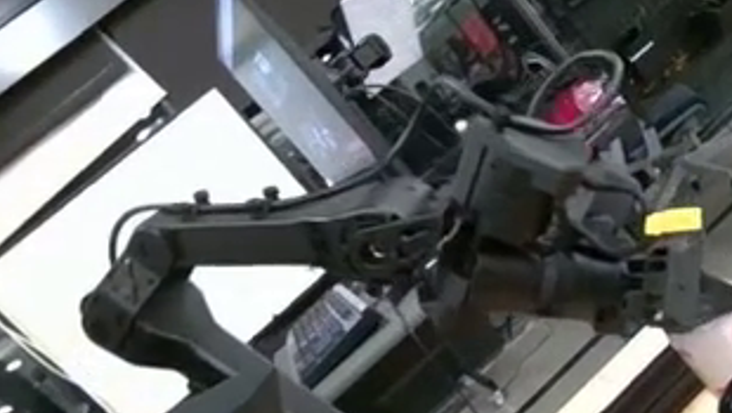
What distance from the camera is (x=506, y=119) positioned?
48.3cm

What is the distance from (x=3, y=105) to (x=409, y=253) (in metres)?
3.23

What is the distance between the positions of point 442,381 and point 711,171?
1584mm

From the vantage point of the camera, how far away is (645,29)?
224.3 cm

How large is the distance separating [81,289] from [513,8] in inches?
88.25

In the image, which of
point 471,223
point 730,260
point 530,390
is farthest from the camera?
point 530,390

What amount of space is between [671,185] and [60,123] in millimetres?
2683

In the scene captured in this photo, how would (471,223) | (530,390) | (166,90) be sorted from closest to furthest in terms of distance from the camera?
1. (471,223)
2. (530,390)
3. (166,90)

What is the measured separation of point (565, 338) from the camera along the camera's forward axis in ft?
10.59

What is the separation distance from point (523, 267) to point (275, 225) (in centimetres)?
17.6

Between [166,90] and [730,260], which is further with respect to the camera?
[166,90]

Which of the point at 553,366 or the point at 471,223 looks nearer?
the point at 471,223

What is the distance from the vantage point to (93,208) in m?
3.34

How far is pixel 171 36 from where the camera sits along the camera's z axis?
3.42 m

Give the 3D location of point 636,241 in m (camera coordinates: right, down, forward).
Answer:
(0.185, 0.024, 0.500)

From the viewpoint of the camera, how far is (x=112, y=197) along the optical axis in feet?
10.98

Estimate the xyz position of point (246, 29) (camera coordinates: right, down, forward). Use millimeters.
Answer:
(-166, -256, 1181)

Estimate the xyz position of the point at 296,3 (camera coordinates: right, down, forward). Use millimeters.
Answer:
(-281, -874, 3486)

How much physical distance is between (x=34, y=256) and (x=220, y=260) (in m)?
2.99

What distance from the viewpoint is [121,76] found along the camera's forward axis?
3.40 m

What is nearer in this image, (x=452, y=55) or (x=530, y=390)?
(x=530, y=390)

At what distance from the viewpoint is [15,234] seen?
10.989 ft

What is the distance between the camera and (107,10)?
336.2 cm
